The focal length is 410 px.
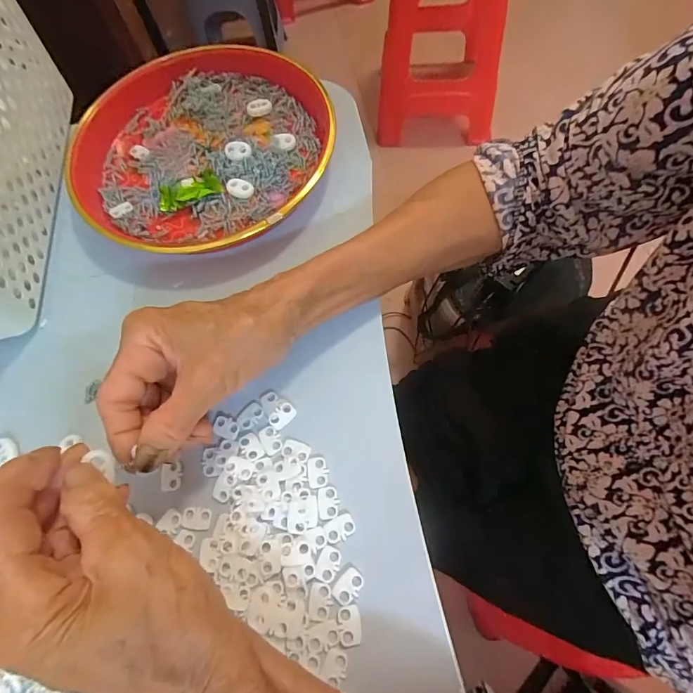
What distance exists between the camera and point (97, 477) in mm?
188

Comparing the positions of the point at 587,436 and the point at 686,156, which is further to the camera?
the point at 587,436

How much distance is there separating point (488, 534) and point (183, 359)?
34.8 centimetres

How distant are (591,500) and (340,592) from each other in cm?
20.6

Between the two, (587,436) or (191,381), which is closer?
(191,381)

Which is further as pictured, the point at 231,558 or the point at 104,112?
the point at 104,112

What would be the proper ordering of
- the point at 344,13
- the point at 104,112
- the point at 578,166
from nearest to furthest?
1. the point at 578,166
2. the point at 104,112
3. the point at 344,13

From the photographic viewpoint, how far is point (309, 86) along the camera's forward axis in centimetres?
35.8

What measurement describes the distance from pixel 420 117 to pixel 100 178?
4.002 feet

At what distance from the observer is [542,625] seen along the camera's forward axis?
1.269ft

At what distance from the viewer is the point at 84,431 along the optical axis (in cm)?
27.8

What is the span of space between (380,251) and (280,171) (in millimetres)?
140

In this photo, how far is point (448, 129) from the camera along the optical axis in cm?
135.0

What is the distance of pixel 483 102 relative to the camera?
1.279 meters

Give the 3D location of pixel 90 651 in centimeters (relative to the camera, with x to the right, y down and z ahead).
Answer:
(-9.0, 10.7, 14.4)

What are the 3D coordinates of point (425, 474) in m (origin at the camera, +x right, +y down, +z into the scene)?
(0.081, 0.131, 0.418)

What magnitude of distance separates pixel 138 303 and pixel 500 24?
127.8 cm

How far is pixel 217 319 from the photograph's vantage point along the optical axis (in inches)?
8.64

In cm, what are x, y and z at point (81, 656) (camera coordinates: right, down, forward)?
(-9.3, 10.8, 14.3)

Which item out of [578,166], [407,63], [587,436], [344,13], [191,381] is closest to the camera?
[191,381]

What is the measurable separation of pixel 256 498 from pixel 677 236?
0.985ft

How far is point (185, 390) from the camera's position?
0.211 metres

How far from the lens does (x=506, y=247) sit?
30.0 centimetres
